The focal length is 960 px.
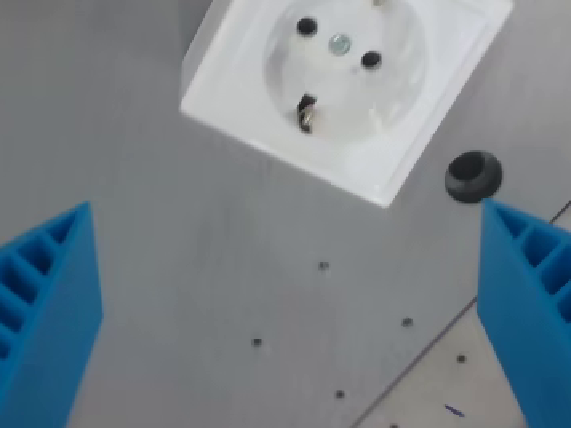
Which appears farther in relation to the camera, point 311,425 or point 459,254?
point 311,425

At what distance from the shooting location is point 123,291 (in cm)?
31.3

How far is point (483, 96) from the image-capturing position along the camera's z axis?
29.2 centimetres

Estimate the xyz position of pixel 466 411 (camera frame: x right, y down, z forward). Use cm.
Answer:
(6.4, 7.0, 34.2)

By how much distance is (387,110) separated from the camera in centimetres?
24.3

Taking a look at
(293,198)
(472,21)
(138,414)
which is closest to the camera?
(472,21)

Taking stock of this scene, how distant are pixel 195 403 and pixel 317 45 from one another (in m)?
0.144

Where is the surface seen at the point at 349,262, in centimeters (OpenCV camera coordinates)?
(2.1, 1.6, 31.3)

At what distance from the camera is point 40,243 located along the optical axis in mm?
137

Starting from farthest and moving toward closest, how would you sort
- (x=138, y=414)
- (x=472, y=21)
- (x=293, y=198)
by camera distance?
(x=138, y=414), (x=293, y=198), (x=472, y=21)

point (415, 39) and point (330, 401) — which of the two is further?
point (330, 401)

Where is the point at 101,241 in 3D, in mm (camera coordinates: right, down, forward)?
(-58, 9, 305)

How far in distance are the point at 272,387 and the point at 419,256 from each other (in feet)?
0.228

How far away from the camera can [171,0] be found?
10.79 inches

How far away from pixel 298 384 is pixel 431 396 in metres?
0.047

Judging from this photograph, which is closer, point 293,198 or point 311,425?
point 293,198

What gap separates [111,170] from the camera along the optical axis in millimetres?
295

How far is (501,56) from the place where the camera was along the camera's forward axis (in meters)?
0.286

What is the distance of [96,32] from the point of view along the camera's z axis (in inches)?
10.89

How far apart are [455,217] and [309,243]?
47 mm

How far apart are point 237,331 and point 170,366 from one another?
1.04 inches

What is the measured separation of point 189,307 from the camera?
1.042 ft

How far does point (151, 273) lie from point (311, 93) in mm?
93
